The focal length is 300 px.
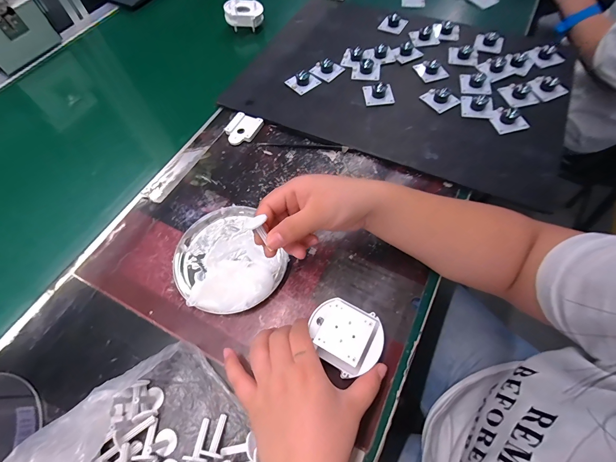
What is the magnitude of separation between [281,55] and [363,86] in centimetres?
15.7

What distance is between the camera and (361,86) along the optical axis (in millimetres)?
475

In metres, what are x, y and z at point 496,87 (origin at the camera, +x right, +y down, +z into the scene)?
(0.289, -0.219, 0.457)

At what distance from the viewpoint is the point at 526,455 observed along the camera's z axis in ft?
0.696

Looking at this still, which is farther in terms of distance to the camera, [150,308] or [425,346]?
[425,346]

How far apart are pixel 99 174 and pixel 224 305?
2.282ft

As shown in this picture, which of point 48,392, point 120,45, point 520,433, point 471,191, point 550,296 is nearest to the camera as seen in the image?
point 520,433

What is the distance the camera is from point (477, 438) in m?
0.265

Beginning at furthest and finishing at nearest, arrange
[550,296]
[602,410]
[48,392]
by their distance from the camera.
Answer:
[48,392] > [550,296] > [602,410]

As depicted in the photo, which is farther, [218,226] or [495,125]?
[495,125]

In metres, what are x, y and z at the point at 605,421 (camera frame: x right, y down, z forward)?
(0.191, 0.122, 0.192)

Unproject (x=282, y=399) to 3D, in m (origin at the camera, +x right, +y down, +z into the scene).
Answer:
(-0.020, 0.129, 0.229)

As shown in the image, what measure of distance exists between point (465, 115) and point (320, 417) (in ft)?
1.412

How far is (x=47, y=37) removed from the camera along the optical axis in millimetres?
564

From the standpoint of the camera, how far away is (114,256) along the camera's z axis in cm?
35.9

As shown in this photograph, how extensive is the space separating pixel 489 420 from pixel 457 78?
46.6cm

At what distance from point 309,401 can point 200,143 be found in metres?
0.375

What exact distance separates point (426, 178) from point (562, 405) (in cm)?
26.3

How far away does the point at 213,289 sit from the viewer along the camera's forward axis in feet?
1.024

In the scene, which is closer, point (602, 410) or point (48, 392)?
point (602, 410)

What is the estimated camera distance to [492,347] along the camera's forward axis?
452 millimetres

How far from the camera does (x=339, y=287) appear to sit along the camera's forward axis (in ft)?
1.082

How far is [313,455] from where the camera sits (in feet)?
0.668
